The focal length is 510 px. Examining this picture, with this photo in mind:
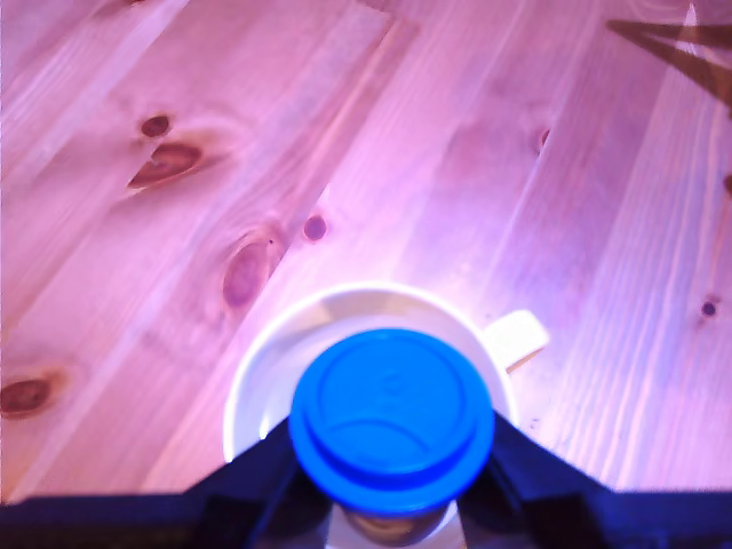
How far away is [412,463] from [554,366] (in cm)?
17.6

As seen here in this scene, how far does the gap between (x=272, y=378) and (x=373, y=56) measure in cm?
21.7

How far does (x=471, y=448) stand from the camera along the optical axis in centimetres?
8.2

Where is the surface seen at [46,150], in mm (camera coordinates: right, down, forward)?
(-173, -69, 278)

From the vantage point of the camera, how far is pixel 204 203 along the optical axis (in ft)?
0.873

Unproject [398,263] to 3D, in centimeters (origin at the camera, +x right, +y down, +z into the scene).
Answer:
(1.4, -0.8, 25.3)

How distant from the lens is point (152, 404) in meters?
0.227

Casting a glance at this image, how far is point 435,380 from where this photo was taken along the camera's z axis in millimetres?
88

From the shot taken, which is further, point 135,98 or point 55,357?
point 135,98

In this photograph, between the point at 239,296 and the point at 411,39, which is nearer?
the point at 239,296

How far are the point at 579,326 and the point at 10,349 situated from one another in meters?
0.261

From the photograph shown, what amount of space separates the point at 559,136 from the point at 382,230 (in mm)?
112

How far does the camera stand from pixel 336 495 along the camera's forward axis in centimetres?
7.6

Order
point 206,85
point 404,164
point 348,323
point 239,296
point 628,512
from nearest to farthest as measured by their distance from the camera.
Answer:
1. point 628,512
2. point 348,323
3. point 239,296
4. point 404,164
5. point 206,85

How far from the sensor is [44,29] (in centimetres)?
31.2

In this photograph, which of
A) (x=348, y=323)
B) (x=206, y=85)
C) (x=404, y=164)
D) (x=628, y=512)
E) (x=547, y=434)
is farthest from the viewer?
(x=206, y=85)

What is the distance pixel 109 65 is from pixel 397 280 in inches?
8.37

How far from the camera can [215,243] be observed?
25.7 cm

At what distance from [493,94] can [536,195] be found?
68 mm

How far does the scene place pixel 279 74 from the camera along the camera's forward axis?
0.979ft

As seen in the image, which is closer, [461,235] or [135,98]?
[461,235]

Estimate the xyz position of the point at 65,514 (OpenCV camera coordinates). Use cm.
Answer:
(-3.3, 2.5, 5.6)

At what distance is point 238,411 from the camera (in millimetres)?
148
